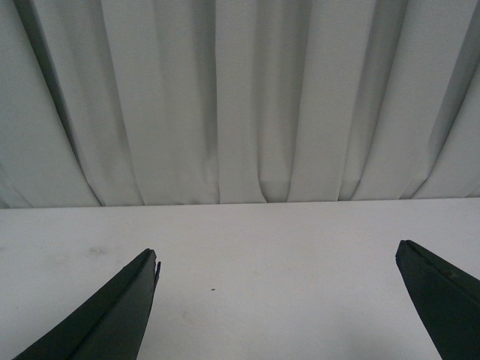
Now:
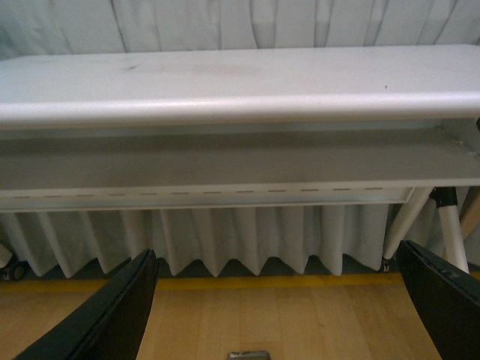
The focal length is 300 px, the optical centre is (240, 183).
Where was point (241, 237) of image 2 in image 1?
hidden
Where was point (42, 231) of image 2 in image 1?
hidden
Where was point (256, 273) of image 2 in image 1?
hidden
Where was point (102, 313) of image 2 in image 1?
on the gripper
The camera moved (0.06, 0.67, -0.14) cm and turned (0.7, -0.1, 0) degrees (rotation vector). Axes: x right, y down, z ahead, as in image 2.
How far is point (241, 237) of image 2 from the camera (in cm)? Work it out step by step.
Match in image 1: hidden, so can't triangulate
Depth ≈ 88.5 cm
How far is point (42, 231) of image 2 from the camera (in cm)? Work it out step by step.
Match in image 1: hidden, so can't triangulate
Depth ≈ 89.5 cm
